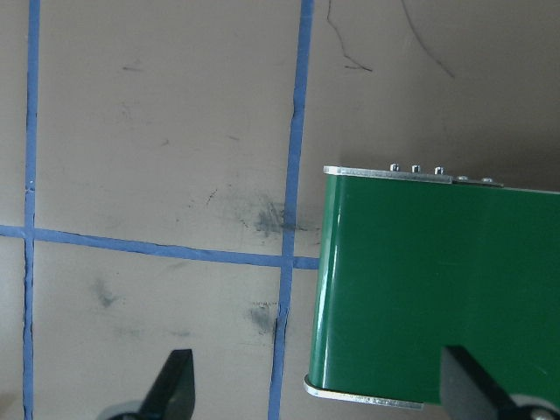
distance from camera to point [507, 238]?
26.2 cm.

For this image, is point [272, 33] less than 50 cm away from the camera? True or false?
True.

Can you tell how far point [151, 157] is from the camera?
35.5 cm.

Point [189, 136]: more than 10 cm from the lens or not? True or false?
True.

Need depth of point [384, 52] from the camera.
32.5 cm.

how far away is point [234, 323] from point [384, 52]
26.2 cm.

